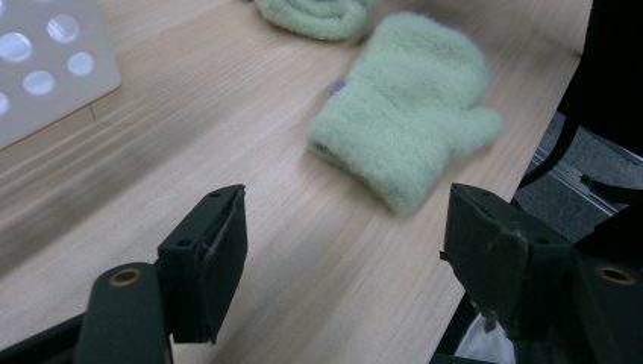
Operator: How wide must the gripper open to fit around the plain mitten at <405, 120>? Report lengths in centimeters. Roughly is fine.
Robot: 7 centimeters
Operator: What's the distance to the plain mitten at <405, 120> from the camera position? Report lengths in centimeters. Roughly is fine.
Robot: 15 centimeters
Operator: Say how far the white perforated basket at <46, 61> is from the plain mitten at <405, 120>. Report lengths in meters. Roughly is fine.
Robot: 0.14 meters
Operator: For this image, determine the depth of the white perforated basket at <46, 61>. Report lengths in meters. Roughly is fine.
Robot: 0.11 meters
